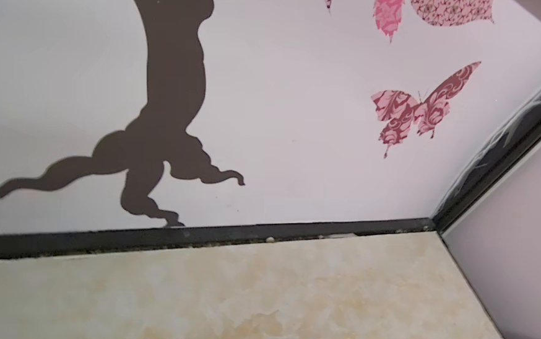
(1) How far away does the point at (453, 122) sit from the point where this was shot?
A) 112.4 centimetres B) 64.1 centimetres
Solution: B)
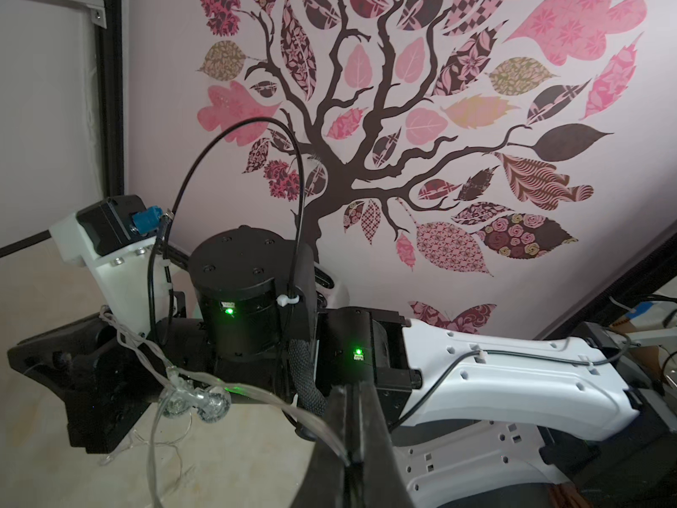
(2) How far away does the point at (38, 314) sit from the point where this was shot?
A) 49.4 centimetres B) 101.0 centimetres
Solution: A)
